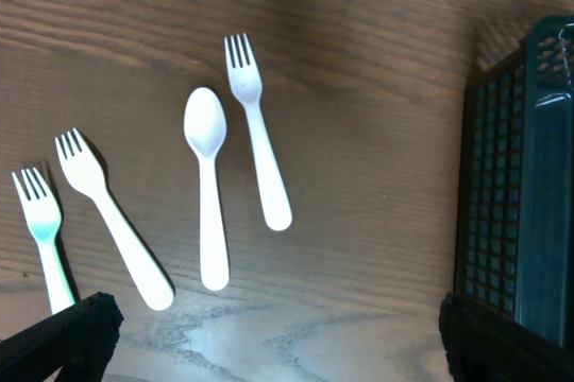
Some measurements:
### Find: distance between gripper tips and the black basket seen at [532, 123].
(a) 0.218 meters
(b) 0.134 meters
(a)

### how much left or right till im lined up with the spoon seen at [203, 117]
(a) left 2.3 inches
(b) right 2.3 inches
(a)

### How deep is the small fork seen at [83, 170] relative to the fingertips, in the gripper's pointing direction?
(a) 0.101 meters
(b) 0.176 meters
(b)

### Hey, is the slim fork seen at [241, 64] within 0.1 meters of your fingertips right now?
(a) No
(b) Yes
(a)

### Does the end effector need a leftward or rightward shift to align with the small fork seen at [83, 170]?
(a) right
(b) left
(b)

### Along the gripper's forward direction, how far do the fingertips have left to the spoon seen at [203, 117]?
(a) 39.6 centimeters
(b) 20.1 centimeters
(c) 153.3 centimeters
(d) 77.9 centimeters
(b)

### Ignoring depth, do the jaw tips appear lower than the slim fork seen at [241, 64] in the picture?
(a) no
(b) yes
(b)

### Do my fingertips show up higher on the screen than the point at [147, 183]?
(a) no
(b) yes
(a)

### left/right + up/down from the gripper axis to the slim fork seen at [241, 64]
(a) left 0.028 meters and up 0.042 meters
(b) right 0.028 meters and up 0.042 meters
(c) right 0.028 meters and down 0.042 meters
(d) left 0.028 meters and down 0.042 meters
(a)

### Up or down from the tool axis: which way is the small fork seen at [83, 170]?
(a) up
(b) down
(b)

